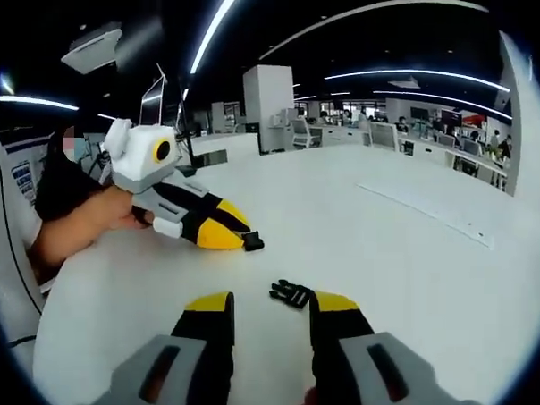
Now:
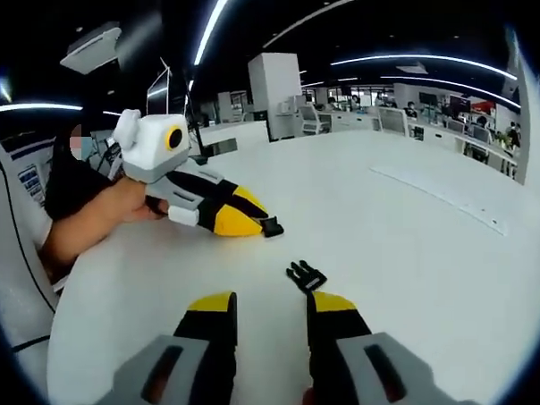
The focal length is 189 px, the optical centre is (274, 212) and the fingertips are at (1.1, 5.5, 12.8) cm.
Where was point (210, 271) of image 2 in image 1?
[193, 282]
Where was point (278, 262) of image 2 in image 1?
[259, 276]
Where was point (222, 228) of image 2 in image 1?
[204, 241]
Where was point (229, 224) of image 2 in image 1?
[211, 238]
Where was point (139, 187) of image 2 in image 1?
[126, 196]
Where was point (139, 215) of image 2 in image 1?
[125, 223]
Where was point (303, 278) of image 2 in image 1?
[288, 295]
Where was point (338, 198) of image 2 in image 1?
[323, 214]
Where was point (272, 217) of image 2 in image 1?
[254, 232]
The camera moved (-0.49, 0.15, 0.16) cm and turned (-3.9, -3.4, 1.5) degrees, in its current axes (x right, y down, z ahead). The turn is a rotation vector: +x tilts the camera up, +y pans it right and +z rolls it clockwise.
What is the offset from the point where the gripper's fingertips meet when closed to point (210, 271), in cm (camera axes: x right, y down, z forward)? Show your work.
Same point in image 1: (193, 282)
Lens distortion: too large to triangulate
Depth by eye ≈ 16.5 cm
Right of the camera ≈ -6.0 cm
Down from the camera ≈ 5.5 cm
Offset = (right, down, depth) − fingertips = (-6.0, 5.5, 16.5) − (1.1, 5.5, 12.8) = (-7.1, 0.0, 3.7) cm
Between the fingers? no
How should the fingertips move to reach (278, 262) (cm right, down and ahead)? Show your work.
Same point in image 1: (259, 276)
Lens distortion: small
Corrected for the turn = (259, 276) rotated by (3.9, 3.4, -1.5) degrees = (272, 262)
Disparity in x = 272 − 278 = -6 px, too small to triangulate
Depth by eye ≈ 16.6 cm
Right of the camera = (x − centre x) × depth ÷ focal length = (278 − 274) × 16.6 ÷ 189 = 0.4 cm
Down from the camera = (y − centre y) × depth ÷ focal length = (262 − 212) × 16.6 ÷ 189 = 4.4 cm
Offset = (right, down, depth) − fingertips = (0.4, 4.4, 16.6) − (1.1, 5.5, 12.8) = (-0.7, -1.1, 3.8) cm
Between the fingers? no
